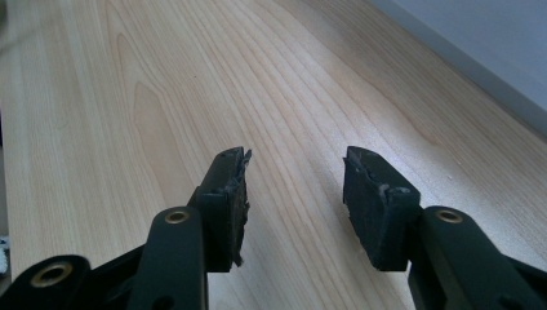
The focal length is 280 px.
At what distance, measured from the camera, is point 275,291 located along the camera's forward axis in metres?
0.13

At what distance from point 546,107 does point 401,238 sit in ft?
0.33

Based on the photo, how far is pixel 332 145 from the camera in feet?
0.48

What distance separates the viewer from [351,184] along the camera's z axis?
96mm

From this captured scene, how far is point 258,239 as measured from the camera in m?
0.14

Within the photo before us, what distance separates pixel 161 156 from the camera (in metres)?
0.17

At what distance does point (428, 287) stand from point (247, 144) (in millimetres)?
116

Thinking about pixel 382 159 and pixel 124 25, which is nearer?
pixel 382 159

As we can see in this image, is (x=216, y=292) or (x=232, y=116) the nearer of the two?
(x=216, y=292)

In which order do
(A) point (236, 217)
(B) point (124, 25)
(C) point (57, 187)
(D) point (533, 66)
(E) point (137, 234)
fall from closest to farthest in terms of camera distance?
(A) point (236, 217), (D) point (533, 66), (E) point (137, 234), (C) point (57, 187), (B) point (124, 25)

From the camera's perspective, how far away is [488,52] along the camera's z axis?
0.13 metres

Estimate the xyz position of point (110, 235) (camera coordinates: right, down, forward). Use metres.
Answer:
(-0.098, 0.049, 0.168)

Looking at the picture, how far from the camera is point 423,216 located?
0.226ft

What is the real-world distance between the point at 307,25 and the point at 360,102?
0.214ft

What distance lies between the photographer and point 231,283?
13.8cm

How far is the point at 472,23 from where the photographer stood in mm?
140

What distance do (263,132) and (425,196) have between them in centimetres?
8.8

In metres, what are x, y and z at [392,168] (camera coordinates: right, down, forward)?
(0.036, 0.004, 0.083)

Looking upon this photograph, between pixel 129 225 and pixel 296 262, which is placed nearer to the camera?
pixel 296 262

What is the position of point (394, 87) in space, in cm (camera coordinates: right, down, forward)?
(6.4, -3.6, 14.7)

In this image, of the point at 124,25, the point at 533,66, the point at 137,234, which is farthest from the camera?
the point at 124,25

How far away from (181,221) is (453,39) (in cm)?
15.1

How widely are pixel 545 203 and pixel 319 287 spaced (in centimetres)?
9.9
